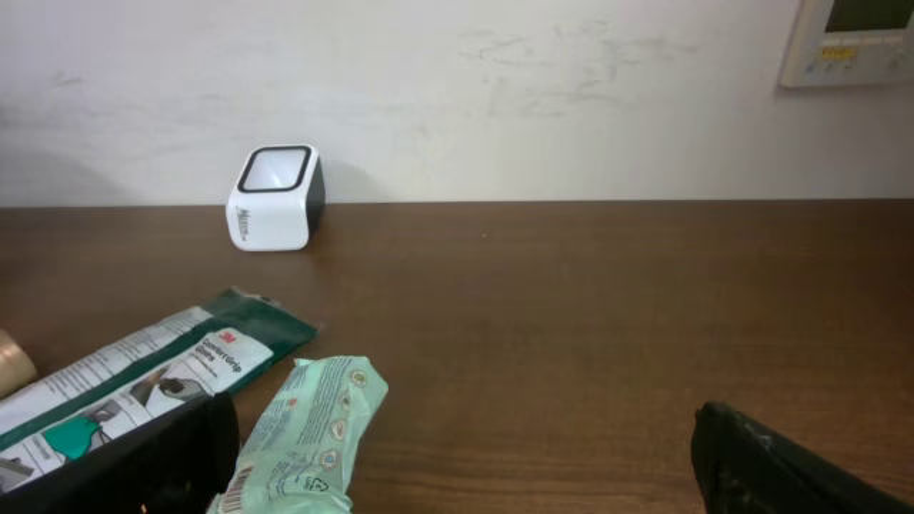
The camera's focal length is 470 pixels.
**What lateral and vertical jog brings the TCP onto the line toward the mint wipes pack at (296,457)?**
That's 84 mm to the left and 128 mm down.

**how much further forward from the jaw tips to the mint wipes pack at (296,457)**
About 106 mm, forward only.

